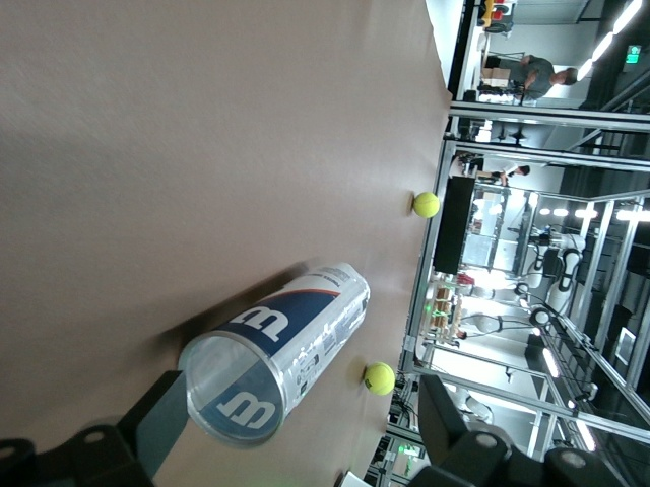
Which one's nearer, the ball at (380, 375) or the can? Tell me briefly.
It's the can.
will need to grip the can, how wide is it
Tell me briefly.
69 mm wide.
Please compute the straight-line distance between the ball at (380, 375) and the can at (251, 367). Tell me briefly.
About 638 mm, straight-line.
